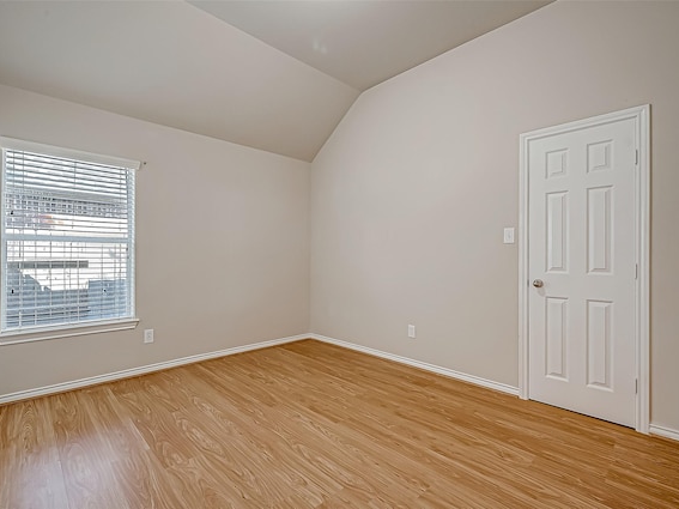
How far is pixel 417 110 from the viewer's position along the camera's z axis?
3.58 metres

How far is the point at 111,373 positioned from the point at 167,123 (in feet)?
8.11

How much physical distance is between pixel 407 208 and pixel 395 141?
76 cm

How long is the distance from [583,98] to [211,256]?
3703mm

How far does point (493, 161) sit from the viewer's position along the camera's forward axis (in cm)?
303

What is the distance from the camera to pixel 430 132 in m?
3.48

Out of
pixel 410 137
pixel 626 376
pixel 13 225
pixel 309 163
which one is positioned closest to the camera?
pixel 626 376

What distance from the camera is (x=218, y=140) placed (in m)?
3.98

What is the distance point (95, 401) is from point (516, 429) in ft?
10.3

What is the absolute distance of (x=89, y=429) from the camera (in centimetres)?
234

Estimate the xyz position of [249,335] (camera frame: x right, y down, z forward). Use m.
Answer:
(-1.10, 1.00, 4.28)

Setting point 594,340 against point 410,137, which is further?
point 410,137

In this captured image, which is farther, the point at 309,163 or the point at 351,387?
the point at 309,163

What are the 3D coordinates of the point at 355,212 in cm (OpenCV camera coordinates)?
(19, -51, 428)

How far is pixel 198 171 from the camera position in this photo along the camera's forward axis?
3825 millimetres

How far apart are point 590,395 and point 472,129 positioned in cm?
232

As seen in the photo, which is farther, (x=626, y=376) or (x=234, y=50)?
(x=234, y=50)

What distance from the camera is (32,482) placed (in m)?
1.81

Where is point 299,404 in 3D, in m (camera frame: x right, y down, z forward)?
(-0.31, 1.18, 2.74)

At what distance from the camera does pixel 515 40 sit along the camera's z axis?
9.40ft

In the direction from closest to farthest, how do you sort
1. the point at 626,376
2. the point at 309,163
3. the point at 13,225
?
1. the point at 626,376
2. the point at 13,225
3. the point at 309,163

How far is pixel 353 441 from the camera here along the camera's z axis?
219cm

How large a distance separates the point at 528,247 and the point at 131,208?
363cm
